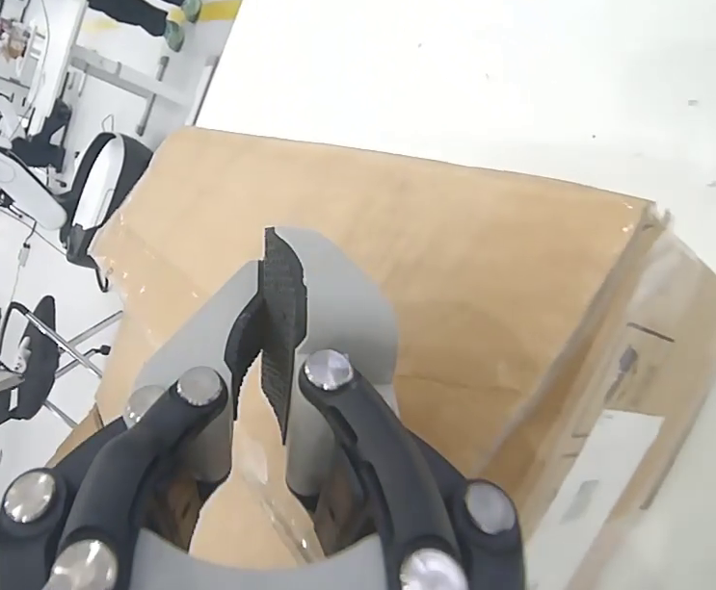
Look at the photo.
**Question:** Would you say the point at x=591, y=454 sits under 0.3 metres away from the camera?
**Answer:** yes

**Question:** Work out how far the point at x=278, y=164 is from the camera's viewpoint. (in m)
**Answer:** 0.213 metres

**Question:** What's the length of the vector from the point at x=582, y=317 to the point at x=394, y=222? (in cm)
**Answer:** 6.5 centimetres

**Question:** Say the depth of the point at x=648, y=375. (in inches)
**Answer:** 6.0 inches

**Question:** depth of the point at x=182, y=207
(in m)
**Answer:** 0.259 metres

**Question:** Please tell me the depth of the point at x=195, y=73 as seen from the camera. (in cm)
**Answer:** 213.6 centimetres

